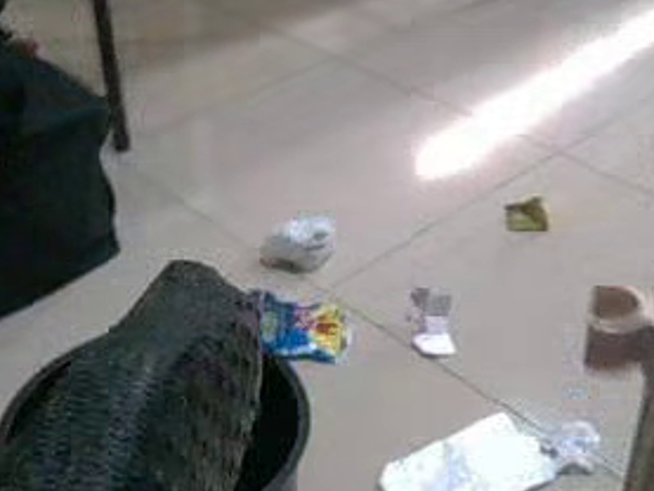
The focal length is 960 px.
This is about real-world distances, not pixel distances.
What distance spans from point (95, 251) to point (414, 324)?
434 millimetres

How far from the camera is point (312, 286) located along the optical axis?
126.7 centimetres

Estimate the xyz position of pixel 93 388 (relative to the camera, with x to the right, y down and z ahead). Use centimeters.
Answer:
(-1.7, 1.1, 7.4)

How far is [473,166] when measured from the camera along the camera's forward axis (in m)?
1.499

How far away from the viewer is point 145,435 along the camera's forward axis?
0.072 m

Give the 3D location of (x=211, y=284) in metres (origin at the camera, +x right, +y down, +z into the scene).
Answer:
(-0.012, 0.004, 0.101)

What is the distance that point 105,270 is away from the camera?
4.287 feet

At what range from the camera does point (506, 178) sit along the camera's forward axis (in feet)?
4.811

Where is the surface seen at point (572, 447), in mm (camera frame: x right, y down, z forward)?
(269, 221, 1034)

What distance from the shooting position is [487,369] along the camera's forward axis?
1.136 meters

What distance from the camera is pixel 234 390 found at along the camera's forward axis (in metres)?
0.090

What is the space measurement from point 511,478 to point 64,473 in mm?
990

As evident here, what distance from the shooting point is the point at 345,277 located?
128.3 centimetres

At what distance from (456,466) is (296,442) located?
32.3 centimetres

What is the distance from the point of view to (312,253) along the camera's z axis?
1.289m

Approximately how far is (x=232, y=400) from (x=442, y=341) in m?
1.100
